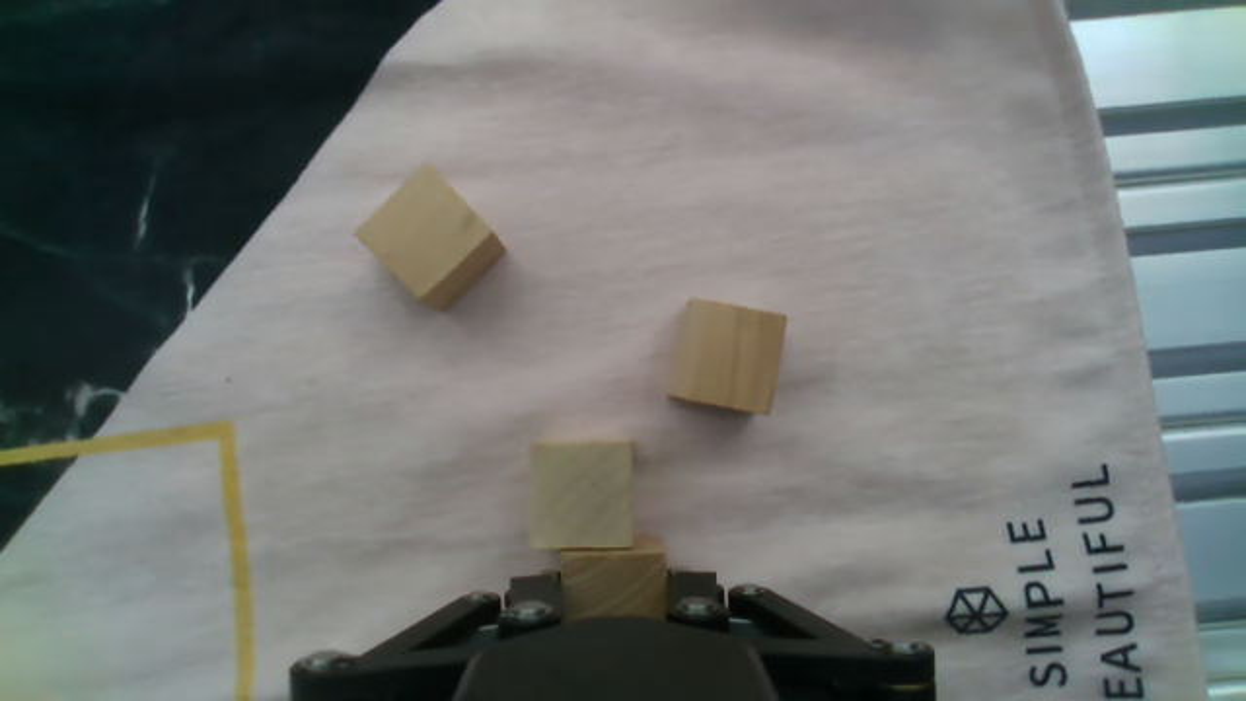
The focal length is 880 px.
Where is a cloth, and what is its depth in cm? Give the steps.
Position in the image: (875, 232)
Opposite edges: (158, 350), (1145, 350)
Span in pixels = 1145 - 158 = 987 px
True span ≈ 31.4 cm
Depth = focal length × true span / span in pixels = 880 × 31.4 / 987 = 28.0 cm
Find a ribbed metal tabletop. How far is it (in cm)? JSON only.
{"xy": [1169, 215], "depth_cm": 28.8}
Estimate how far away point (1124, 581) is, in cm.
27.1
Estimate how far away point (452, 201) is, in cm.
26.1
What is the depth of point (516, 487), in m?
0.282
